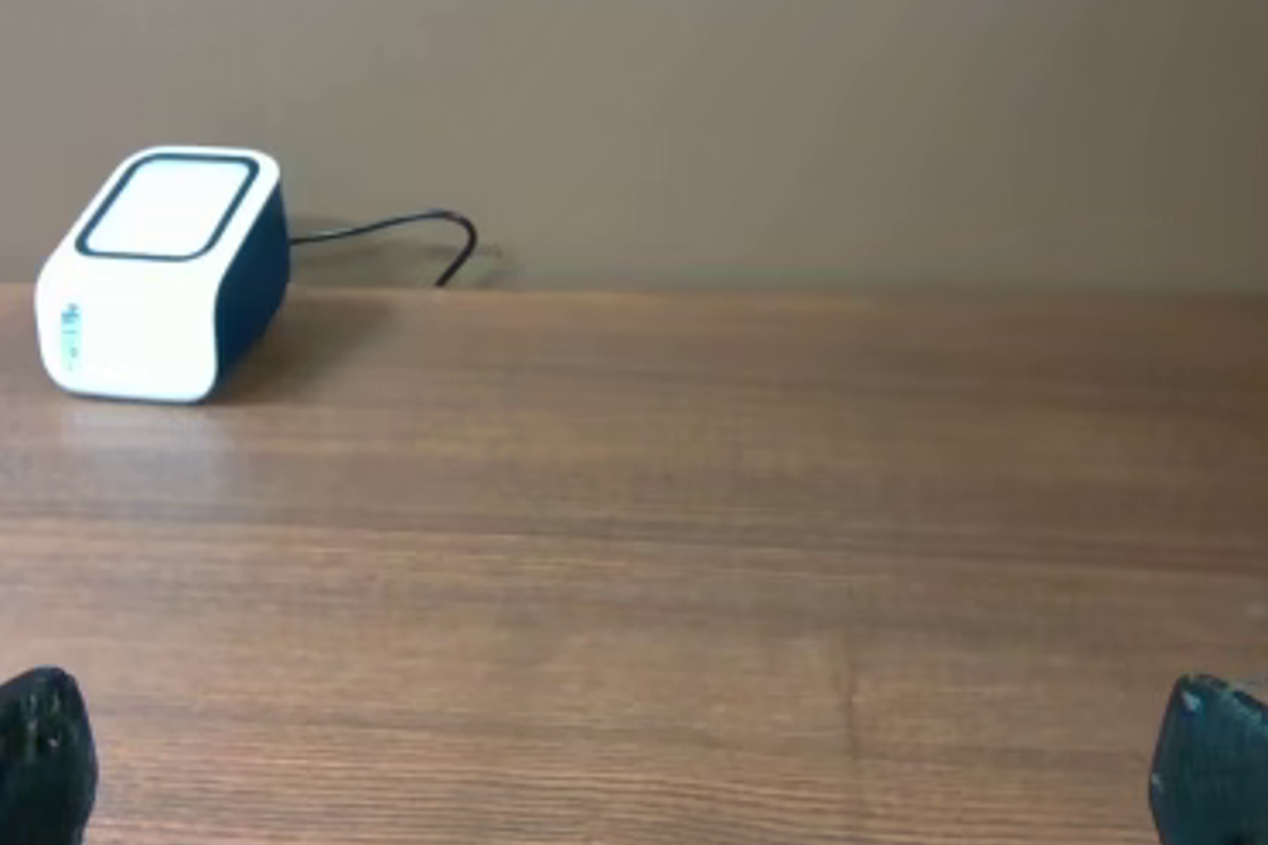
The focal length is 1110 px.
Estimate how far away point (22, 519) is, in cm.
43.5
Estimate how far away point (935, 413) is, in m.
0.509
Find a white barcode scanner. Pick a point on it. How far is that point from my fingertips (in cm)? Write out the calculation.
Where the fingertips would meet: pixel (621, 726), depth: about 9.5 cm
White barcode scanner: pixel (161, 287), depth: about 49.9 cm
Forward = object depth - fingertip depth = 49.9 - 9.5 = 40.4 cm
Right of the fingertips: about -20.9 cm
Down from the fingertips: about -5.0 cm
Straight-line distance = sqrt(forward^2 + right^2 + down^2) = sqrt(40.4^2 + (-20.9)^2 + (-5.0)^2) = 45.8 cm
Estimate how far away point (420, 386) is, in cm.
53.3
